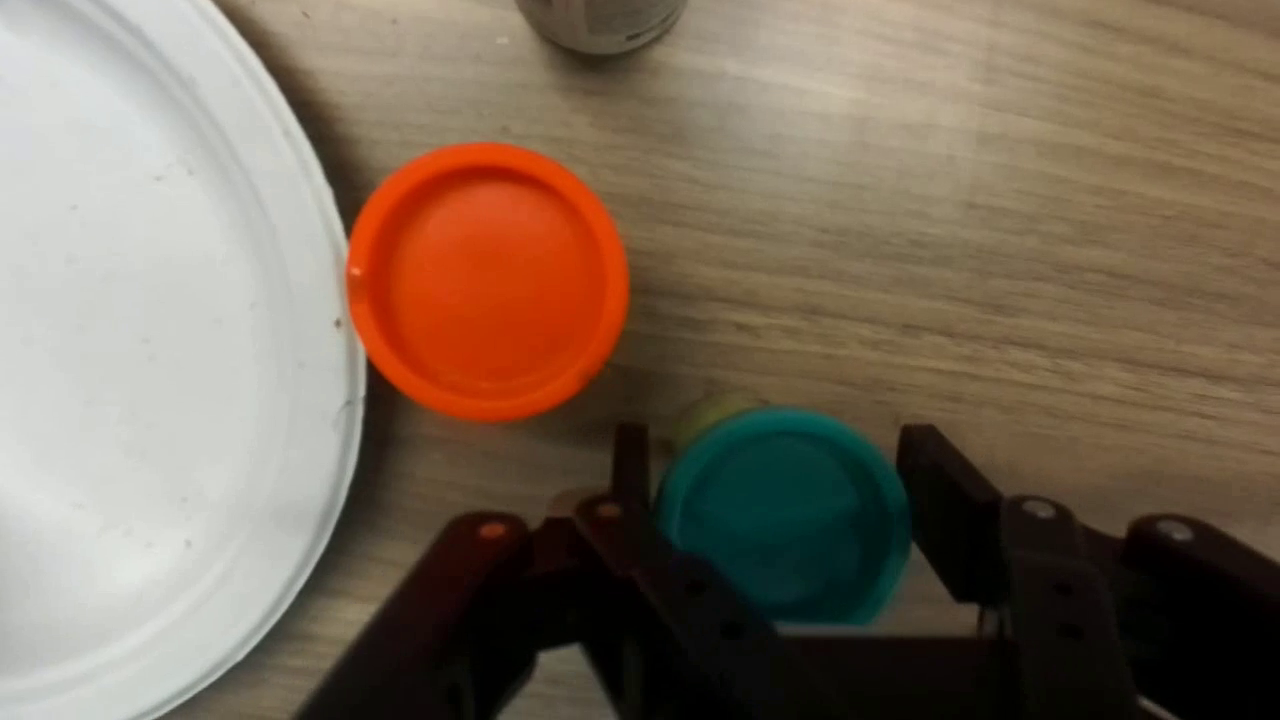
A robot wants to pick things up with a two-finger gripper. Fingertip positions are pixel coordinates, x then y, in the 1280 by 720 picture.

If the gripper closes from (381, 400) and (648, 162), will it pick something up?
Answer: Yes

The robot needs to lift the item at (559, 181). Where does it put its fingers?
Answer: [[464, 112], [553, 437]]

